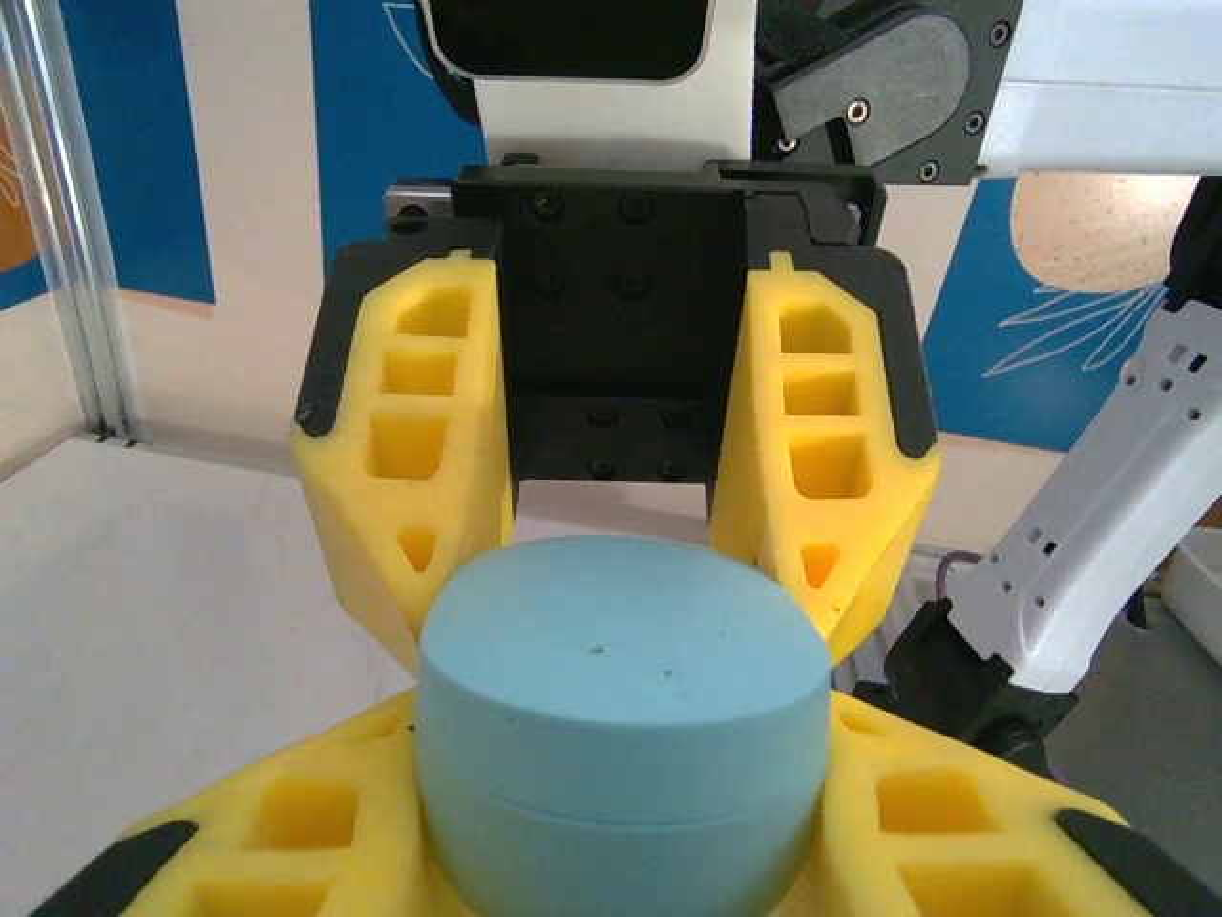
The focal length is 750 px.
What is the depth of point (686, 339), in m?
0.148
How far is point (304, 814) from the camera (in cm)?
6.8
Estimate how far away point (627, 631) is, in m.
0.068
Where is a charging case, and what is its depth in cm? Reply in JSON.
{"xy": [623, 707], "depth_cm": 5.7}
